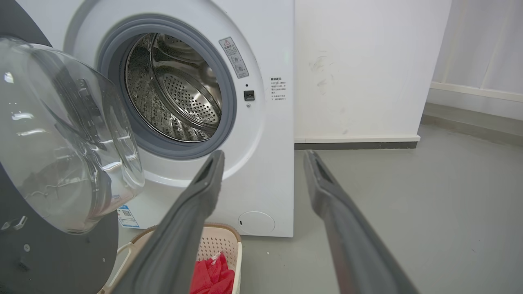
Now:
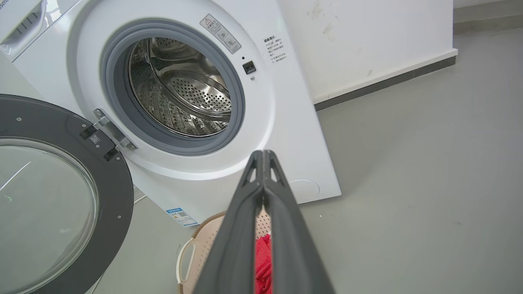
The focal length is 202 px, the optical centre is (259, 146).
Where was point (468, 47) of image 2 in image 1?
[429, 137]
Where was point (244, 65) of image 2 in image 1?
[245, 92]
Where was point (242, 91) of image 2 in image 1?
[234, 113]
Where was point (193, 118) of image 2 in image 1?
[172, 118]
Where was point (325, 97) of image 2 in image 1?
[302, 140]
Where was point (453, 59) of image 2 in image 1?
[415, 143]
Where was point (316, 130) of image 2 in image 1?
[290, 170]
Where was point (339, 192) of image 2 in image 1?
[291, 234]
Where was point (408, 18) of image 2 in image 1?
[388, 99]
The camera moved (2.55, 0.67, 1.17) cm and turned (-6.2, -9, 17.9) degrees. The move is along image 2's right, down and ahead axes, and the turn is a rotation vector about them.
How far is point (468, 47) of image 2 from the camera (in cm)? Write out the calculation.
In image 1: (429, 137)
Lens distortion: too large to triangulate
Depth ≈ 94.6 cm
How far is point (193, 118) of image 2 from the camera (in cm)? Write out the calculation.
In image 1: (172, 118)
Lens distortion: small
Corrected for the turn = (172, 118) rotated by (6.2, 9, -17.9) degrees = (199, 120)
Parallax in x = 199 - 193 = 6 px, too small to triangulate
Depth ≈ 90.2 cm
